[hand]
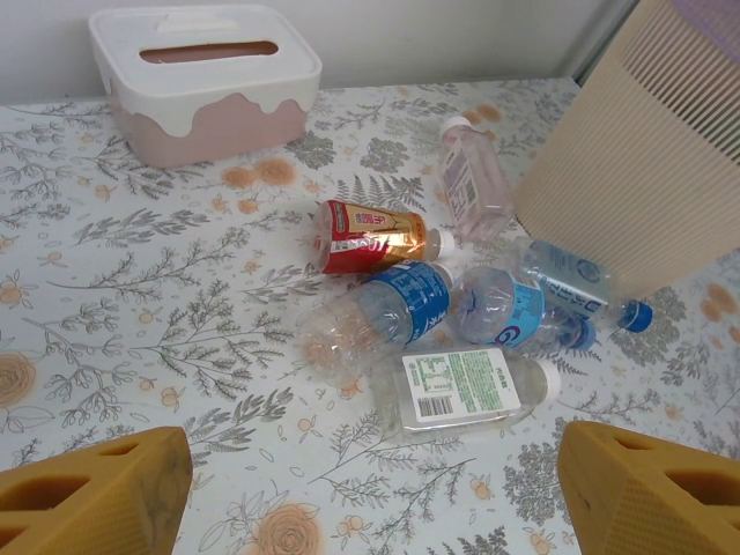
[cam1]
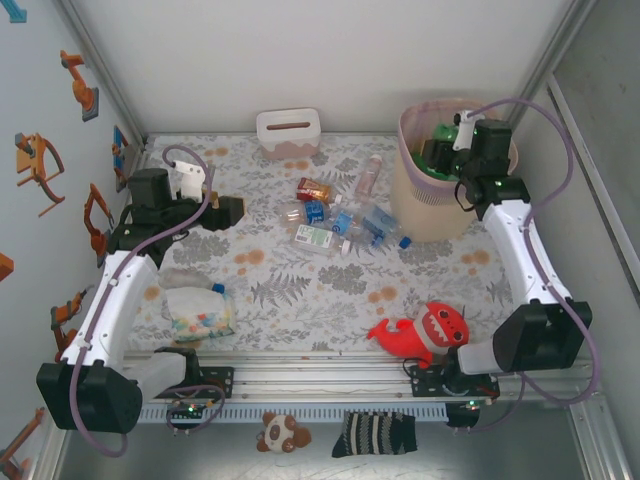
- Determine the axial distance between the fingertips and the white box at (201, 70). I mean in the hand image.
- Approximately 36.7 centimetres.
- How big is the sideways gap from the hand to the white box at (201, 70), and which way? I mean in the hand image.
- 15.0 centimetres left.
